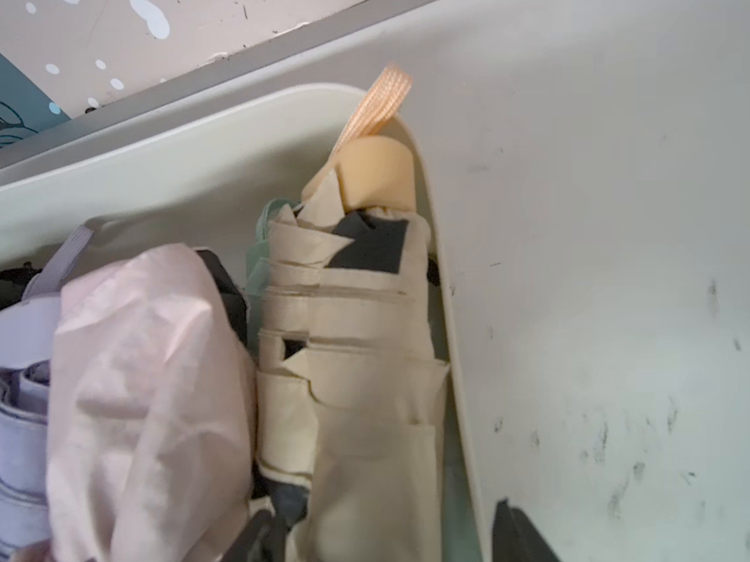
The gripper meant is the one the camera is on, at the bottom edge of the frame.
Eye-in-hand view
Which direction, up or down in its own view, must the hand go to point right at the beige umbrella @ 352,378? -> up
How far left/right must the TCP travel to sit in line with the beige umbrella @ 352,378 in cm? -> 0.8 left
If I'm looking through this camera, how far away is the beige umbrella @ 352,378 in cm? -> 10.8
